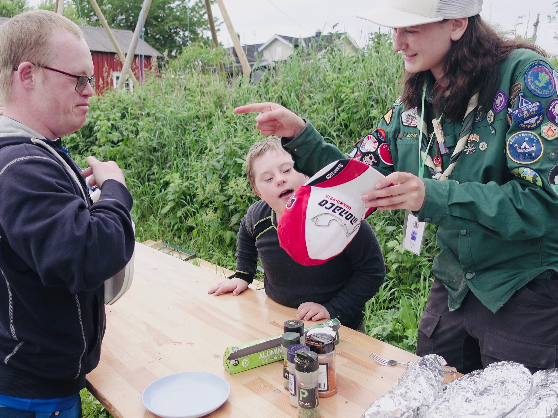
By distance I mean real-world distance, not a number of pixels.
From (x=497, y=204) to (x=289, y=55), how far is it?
5165mm

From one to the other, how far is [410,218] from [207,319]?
3.35ft

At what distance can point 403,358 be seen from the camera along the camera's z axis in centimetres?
183

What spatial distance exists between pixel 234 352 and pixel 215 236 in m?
3.15

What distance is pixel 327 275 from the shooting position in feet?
7.85

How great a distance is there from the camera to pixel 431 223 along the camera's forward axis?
62.5 inches

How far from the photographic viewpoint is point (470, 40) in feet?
5.65

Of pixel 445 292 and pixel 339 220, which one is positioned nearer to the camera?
pixel 339 220

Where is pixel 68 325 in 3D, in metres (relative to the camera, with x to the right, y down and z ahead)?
(-0.64, 0.35, 1.42)

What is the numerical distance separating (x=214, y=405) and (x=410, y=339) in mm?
1942

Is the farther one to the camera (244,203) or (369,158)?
(244,203)

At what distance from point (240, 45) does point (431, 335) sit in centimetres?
593

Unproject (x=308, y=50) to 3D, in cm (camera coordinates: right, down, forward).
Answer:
(36, -196, 599)

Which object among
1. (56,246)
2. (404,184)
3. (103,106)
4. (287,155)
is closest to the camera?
(56,246)

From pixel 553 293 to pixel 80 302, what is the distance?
1.57 meters

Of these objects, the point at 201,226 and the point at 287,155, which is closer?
the point at 287,155

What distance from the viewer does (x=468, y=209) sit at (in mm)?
1506

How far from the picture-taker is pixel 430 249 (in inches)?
145

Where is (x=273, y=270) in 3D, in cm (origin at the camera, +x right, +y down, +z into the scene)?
(-3, 32, 247)

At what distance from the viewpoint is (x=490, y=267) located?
179 cm

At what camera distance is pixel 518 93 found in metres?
1.61

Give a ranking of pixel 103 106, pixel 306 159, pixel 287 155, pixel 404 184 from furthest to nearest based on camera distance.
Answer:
pixel 103 106
pixel 287 155
pixel 306 159
pixel 404 184

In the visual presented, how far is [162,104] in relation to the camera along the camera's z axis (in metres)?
6.56
